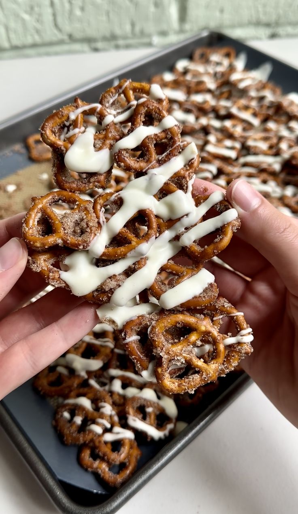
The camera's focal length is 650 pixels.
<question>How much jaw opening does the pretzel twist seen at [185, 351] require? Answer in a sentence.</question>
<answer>The pretzel twist seen at [185, 351] has a width of 1.5 in.</answer>
